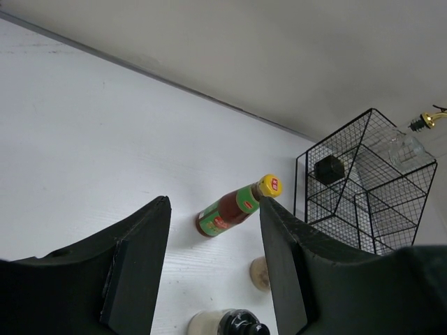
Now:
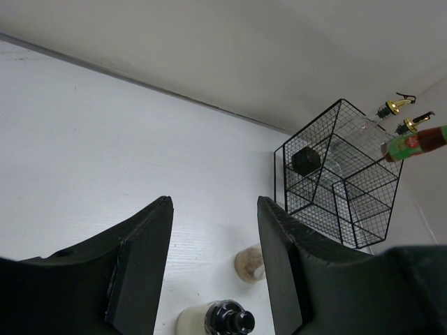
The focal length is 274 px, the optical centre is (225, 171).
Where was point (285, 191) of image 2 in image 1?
[306, 200]
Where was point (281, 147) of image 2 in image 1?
[304, 154]
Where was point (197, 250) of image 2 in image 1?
[213, 253]
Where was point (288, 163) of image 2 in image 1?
[310, 171]
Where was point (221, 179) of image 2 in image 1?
[241, 182]
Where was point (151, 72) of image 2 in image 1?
[178, 71]
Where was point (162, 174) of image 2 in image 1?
[182, 173]
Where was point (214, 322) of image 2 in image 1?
[227, 331]
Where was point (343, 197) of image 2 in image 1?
[366, 210]
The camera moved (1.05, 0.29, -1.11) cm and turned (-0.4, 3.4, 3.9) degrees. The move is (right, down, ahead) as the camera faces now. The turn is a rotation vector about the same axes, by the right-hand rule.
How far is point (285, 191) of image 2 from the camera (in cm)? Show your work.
Same point in image 1: (306, 200)
Lens distortion: small
Corrected for the turn = (306, 200) rotated by (0.4, -3.4, -3.9) degrees = (290, 193)
Parallax in x = 290 - 285 = 5 px, too small to triangulate
Estimated depth ≈ 70.2 cm
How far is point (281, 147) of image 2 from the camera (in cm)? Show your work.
Same point in image 1: (304, 154)
Lens distortion: small
Corrected for the turn = (304, 154) rotated by (0.4, -3.4, -3.9) degrees = (285, 148)
Parallax in x = 285 - 281 = 4 px, too small to triangulate
Estimated depth ≈ 77.0 cm
